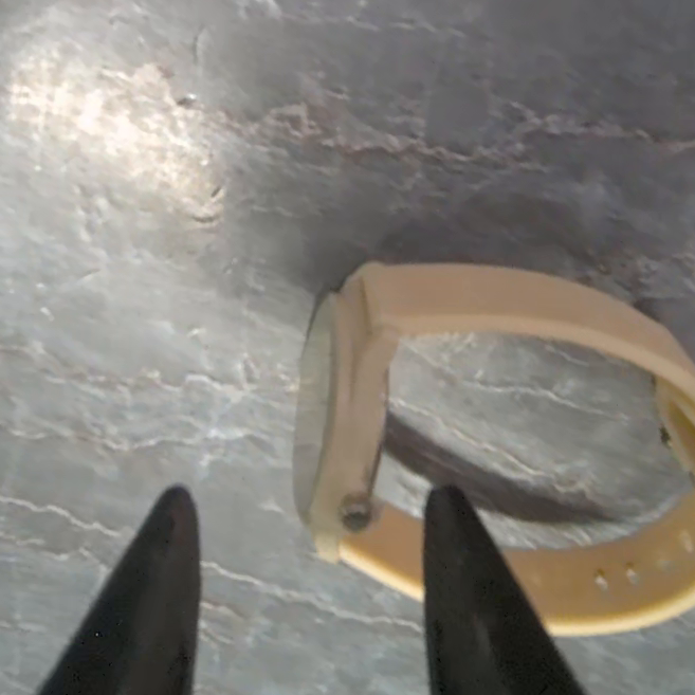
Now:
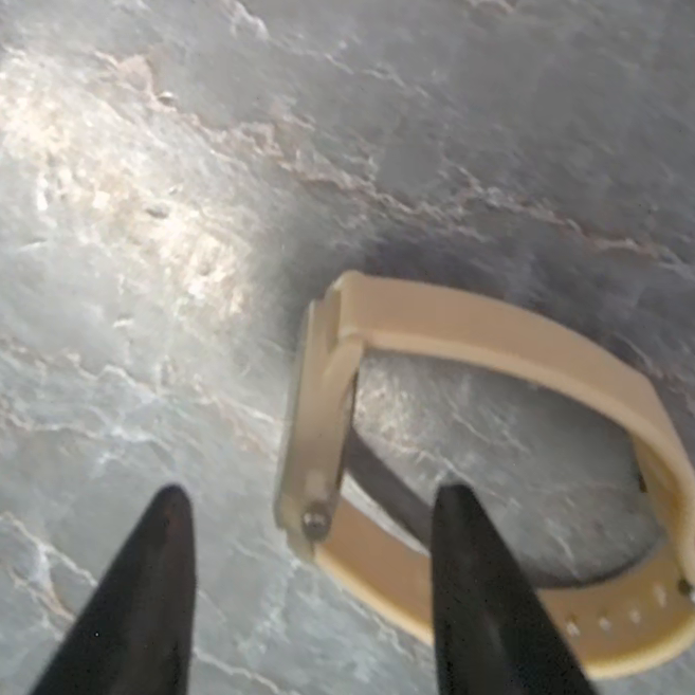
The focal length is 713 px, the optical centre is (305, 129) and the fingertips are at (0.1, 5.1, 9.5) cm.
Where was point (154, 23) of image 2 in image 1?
[157, 27]
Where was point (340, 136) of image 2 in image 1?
[378, 99]
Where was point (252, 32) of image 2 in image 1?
[262, 12]
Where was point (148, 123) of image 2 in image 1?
[174, 131]
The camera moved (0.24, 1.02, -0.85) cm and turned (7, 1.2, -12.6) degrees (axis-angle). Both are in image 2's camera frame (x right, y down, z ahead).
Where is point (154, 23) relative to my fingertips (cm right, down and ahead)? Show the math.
In image 1: (157, 27)
Lens distortion: small
Corrected for the turn = (157, 27) rotated by (-7, -1.2, 12.6) degrees = (160, 83)
Shift in y = 83 - 23 = 60 px
Pixels from centre = 83 - 129 = -46 px
Depth = (focal length × move down - pixels from centre × move ahead) / shift = (713 × 1.02 - (-46) × (-0.85)) / 60 = (727.26 - 39.1) / 60 = 688.16 / 60 = 11.5 cm
Right of the camera = (x - centre x) × depth / focal length = (154 - 305) × 11.5 / 713 = -2.4 cm
Down from the camera = (y - centre y) × depth / focal length = (23 - 129) × 11.5 / 713 = -1.7 cm
Offset = (right, down, depth) - fingertips = (-2.4, -1.7, 11.5) - (0.1, 5.1, 9.5) = (-2.5, -6.8, 2.0) cm
Is that point where the fingertips would close? no
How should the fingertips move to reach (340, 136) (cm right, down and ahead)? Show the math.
In image 1: (378, 99)
Lens distortion: small
Corrected for the turn = (378, 99) rotated by (-7, -1.2, 12.6) degrees = (359, 201)
Shift in y = 201 - 136 = 65 px
Pixels from centre = 201 - 129 = 72 px
Depth = (focal length × move down - pixels from centre × move ahead) / shift = (713 × 1.02 - 72 × (-0.85)) / 65 = (727.26 - (-61.2)) / 65 = 788.46 / 65 = 12.1 cm
Right of the camera = (x - centre x) × depth / focal length = (340 - 305) × 12.1 / 713 = 0.6 cm
Down from the camera = (y - centre y) × depth / focal length = (136 - 129) × 12.1 / 713 = 0.1 cm
Offset = (right, down, depth) - fingertips = (0.6, 0.1, 12.1) - (0.1, 5.1, 9.5) = (0.5, -5.0, 2.6) cm
Is that point where the fingertips would close? no
